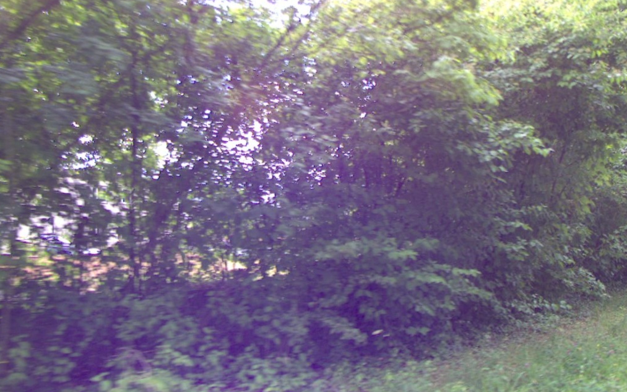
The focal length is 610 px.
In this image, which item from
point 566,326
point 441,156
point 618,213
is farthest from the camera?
point 618,213

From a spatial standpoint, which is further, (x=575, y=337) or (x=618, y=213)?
(x=618, y=213)

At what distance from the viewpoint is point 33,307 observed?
188 inches

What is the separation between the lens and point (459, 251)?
7.01 metres

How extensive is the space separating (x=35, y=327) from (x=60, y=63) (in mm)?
2531

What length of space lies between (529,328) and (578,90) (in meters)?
3.05

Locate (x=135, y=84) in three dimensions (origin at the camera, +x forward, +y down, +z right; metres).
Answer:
(5.55, -0.98, -1.64)

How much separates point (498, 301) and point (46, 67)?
594 cm

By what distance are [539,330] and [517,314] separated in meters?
1.06

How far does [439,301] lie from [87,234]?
138 inches

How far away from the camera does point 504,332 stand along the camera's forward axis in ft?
26.2

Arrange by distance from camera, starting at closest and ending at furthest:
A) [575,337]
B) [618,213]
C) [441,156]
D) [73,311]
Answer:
[73,311] → [441,156] → [575,337] → [618,213]

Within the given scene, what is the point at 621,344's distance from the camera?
7.05m

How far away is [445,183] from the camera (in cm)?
669

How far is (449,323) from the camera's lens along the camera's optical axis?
24.8 feet

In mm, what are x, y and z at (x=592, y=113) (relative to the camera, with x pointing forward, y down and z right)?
(7683, -921, 3232)

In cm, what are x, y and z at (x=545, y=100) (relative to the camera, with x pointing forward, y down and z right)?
(725, -100, 255)

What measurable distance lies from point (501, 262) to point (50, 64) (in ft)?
21.5

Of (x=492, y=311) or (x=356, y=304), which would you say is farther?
(x=492, y=311)

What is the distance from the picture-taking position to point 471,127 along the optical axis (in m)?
6.08

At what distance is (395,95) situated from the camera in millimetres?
6447

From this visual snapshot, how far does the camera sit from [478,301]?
26.0 ft

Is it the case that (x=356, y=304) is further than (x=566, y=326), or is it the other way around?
(x=566, y=326)
